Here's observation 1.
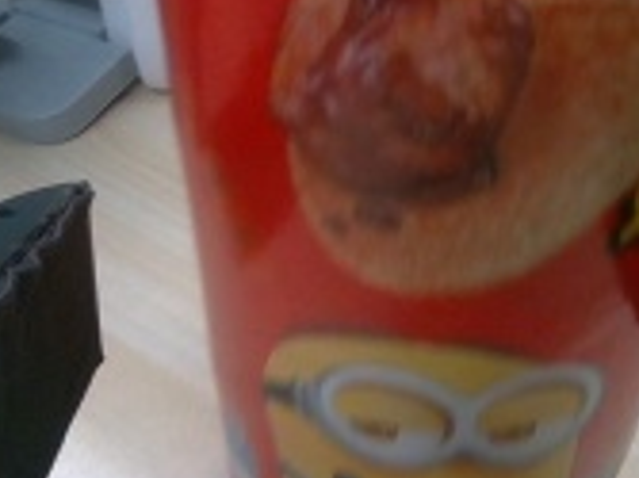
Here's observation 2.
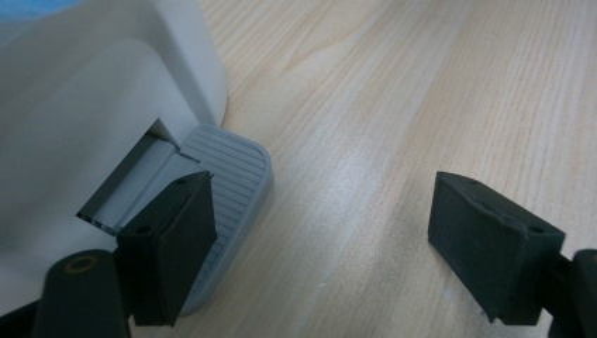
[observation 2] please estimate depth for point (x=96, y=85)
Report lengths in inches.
Depth: 3.3 in.
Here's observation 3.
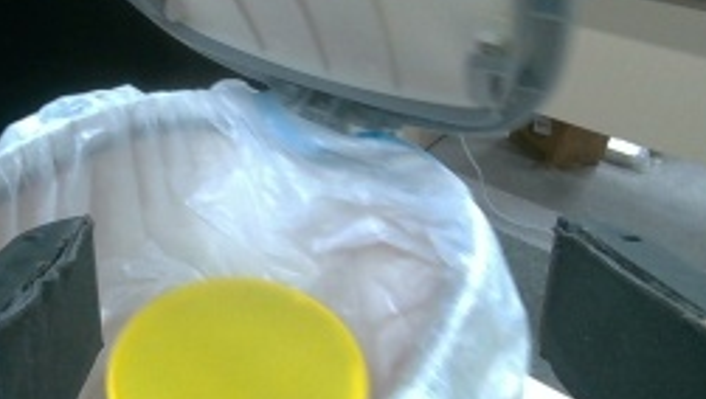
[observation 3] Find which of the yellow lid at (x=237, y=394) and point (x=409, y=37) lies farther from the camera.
I'd go with point (x=409, y=37).
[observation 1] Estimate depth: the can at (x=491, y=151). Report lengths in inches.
About 2.3 in from the camera.
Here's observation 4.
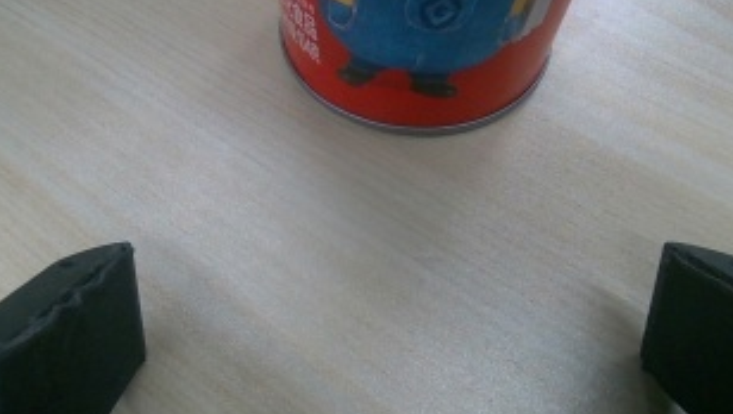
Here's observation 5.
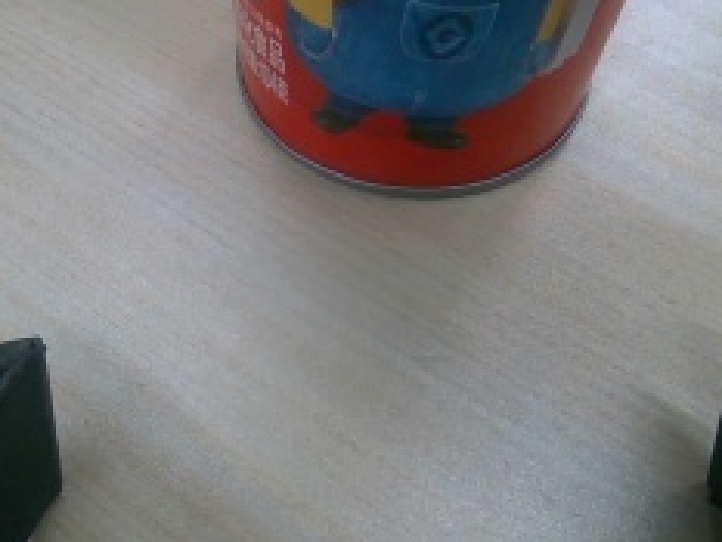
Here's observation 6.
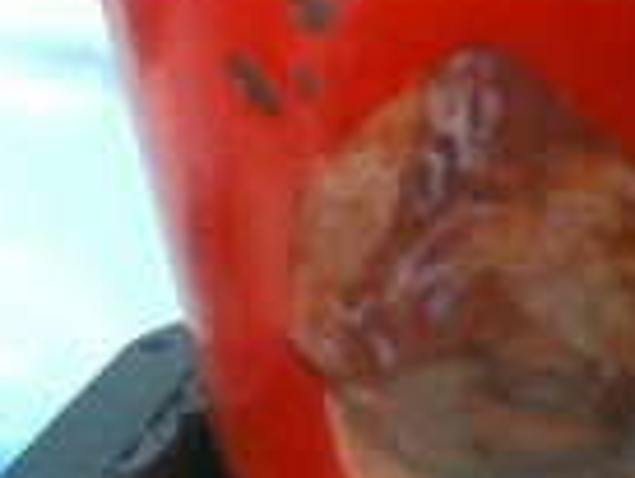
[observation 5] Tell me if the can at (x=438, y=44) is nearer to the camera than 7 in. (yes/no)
Yes.
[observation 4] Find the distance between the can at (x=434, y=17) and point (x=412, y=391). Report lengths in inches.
About 2.7 in, straight-line.
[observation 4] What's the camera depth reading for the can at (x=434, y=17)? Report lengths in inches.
It's about 3.7 in away.
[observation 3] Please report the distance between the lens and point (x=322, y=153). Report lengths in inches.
That's 10.5 in.
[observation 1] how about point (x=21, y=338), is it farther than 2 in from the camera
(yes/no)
Yes.
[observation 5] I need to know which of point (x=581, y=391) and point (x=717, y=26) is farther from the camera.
The farther one is point (x=717, y=26).
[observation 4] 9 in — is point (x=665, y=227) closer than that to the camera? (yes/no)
Yes.
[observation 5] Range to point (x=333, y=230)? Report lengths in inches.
The depth is 4.8 in.
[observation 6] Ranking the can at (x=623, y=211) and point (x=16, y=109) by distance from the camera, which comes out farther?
Point (x=16, y=109) is the farther one.
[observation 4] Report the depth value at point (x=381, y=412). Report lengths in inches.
About 3.8 in.
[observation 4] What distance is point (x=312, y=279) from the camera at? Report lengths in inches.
Point (x=312, y=279) sits about 4.2 in away.
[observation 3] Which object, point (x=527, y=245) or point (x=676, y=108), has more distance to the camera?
Point (x=527, y=245) is further away.
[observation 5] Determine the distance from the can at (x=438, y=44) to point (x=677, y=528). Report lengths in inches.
The distance is about 3.1 in.
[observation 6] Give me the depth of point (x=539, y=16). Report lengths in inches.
Roughly 1.6 in.
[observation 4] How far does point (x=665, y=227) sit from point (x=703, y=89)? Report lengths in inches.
Straight line: 1.7 in.
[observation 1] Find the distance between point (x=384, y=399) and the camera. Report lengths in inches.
Looks like 3.1 in.
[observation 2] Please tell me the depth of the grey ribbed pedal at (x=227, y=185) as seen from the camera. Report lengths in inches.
About 4.6 in from the camera.
